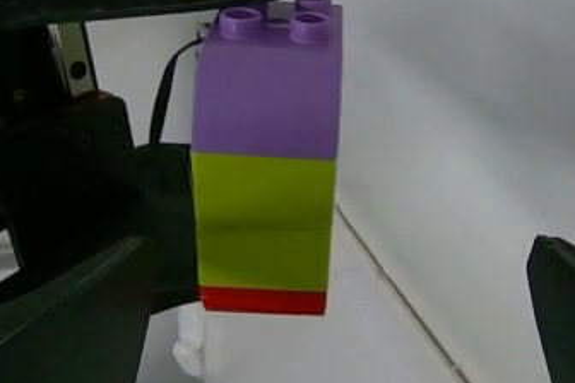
Question: Is the gripper located right or left of the yellow-green brick at (264,211) in the camera view?
Answer: right

Question: Would shifting the purple brick at (267,93) to the right be the way to align it with the stationary gripper?
Answer: yes

Question: To land on the yellow-green brick at (264,211), should the purple brick at (267,93) move up or down on screen?
Answer: down

